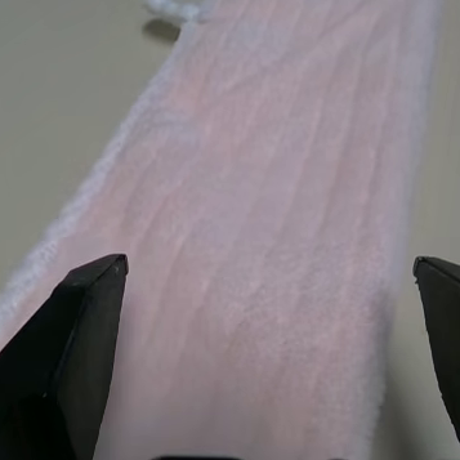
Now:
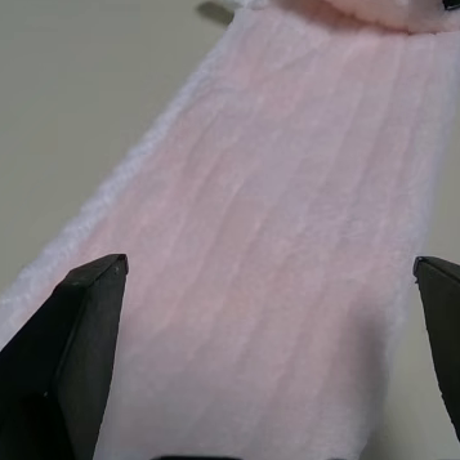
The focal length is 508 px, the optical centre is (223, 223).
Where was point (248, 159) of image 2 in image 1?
[193, 205]
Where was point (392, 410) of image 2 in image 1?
out of view
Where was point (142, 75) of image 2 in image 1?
[78, 113]
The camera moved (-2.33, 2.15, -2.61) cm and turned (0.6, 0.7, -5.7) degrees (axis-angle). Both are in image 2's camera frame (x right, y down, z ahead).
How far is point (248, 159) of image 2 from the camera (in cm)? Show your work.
Match in image 1: (193, 205)
Lens distortion: small
With the camera's turn undone = (193, 205) rotated by (-0.6, -0.7, 5.7) degrees = (188, 207)
Parallax in x = 188 - 248 = -60 px
Pixels from centre = 188 - 223 = -35 px
Depth = (focal length * move right - pixels from centre * move ahead) / parallax = (508 * (-2.33) - (-35) * (-2.61)) / (-60) = (-1183.64 - 91.35) / (-60) = -1274.99 / (-60) = 21.2 cm
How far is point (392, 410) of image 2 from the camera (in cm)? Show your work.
Match in image 1: out of view, so can't triangulate
Depth by eye ~ 15.1 cm
